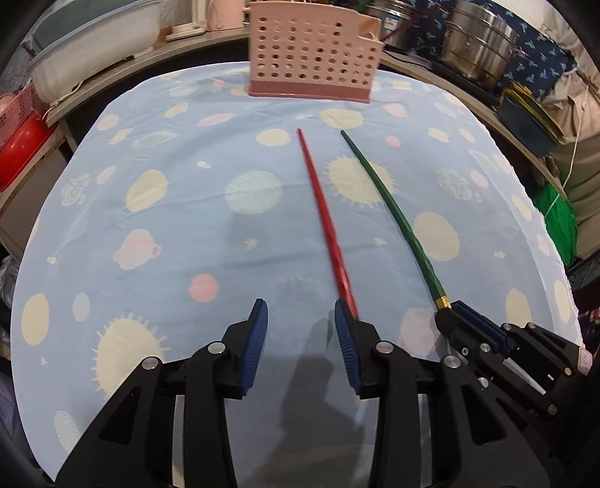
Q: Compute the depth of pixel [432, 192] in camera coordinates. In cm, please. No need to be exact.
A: 20 centimeters
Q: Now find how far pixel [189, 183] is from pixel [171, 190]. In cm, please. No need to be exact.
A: 2 centimeters
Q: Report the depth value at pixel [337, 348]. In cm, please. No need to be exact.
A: 12 centimeters
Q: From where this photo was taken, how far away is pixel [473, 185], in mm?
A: 215 millimeters
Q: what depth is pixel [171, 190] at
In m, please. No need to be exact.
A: 0.18 meters
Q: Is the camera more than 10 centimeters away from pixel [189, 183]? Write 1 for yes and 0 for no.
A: 1
